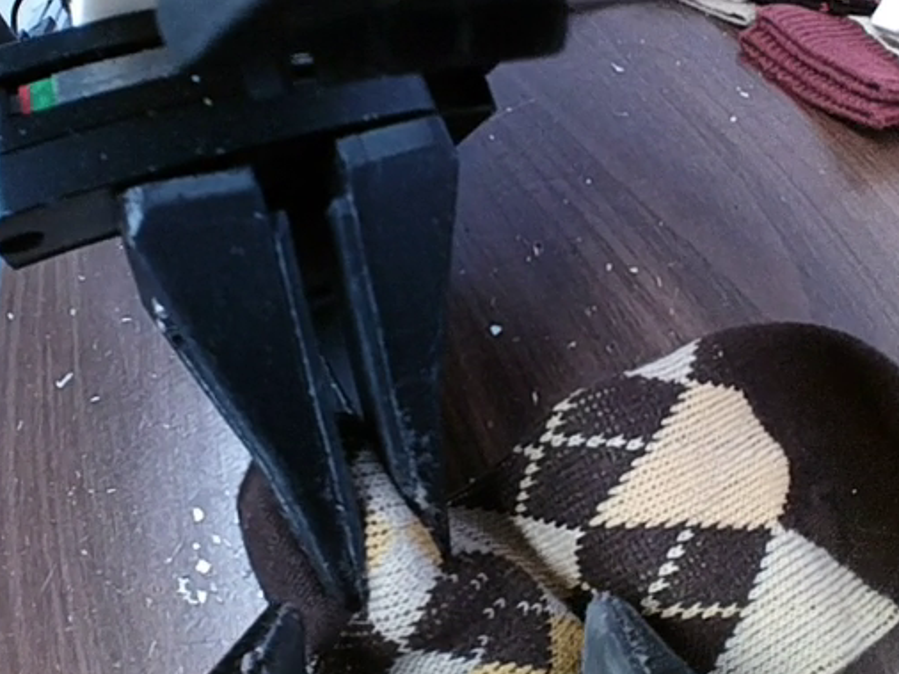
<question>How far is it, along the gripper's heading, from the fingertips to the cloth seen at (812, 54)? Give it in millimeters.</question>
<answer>About 127 mm along the axis.</answer>
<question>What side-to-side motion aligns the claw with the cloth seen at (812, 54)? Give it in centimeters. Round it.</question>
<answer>13 cm to the right, roughly.</answer>
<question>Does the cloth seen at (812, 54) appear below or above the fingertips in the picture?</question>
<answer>The cloth seen at (812, 54) appears above the fingertips in the picture.</answer>
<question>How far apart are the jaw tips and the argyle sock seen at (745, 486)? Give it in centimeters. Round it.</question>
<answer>Approximately 6 cm.</answer>
